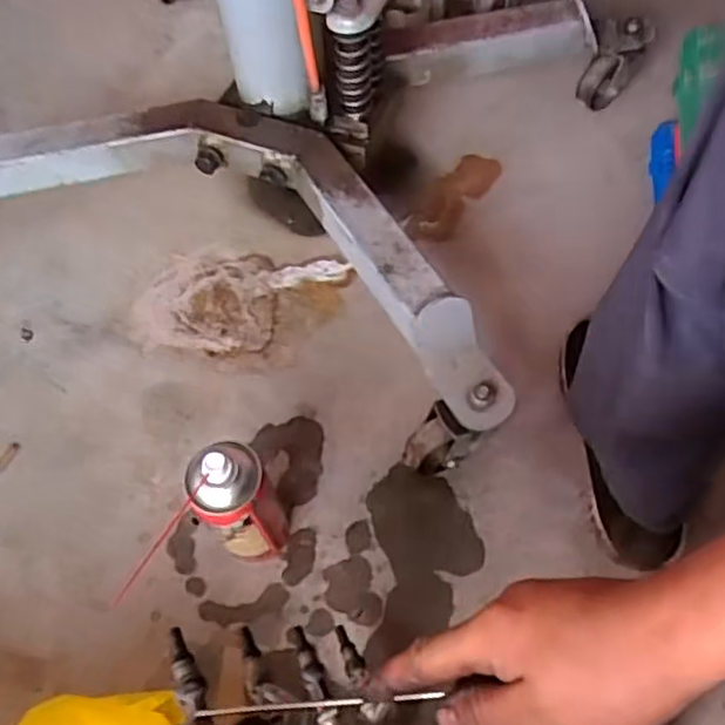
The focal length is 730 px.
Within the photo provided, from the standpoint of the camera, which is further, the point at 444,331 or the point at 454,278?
the point at 454,278

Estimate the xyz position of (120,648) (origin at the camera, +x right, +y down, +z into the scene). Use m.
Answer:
(-0.221, 0.260, 0.665)

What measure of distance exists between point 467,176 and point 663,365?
20.70 inches

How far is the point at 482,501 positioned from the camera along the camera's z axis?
71.7 cm

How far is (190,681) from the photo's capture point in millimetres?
413

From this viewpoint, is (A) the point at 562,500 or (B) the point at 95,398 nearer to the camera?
(A) the point at 562,500

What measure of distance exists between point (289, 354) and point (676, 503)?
0.415 meters

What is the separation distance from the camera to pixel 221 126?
2.619ft

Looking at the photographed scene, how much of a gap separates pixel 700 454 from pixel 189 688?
1.294 feet

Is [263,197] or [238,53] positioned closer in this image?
[238,53]

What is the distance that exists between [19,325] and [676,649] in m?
0.777

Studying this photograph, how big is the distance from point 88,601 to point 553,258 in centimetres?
63.5

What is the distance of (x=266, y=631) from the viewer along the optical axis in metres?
0.672

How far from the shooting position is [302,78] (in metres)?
0.770

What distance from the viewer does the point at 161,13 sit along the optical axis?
1077mm

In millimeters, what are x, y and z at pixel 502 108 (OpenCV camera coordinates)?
(177, -321, 922)

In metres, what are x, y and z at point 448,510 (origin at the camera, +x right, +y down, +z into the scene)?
(0.084, 0.145, 0.712)

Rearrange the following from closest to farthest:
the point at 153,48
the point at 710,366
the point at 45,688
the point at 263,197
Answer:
the point at 710,366 → the point at 45,688 → the point at 263,197 → the point at 153,48

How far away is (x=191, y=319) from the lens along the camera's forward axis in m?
0.838

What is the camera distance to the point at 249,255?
878 millimetres

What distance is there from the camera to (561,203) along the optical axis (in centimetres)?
92.5

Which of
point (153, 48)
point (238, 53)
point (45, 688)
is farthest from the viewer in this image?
point (153, 48)

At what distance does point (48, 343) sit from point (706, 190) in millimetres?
701
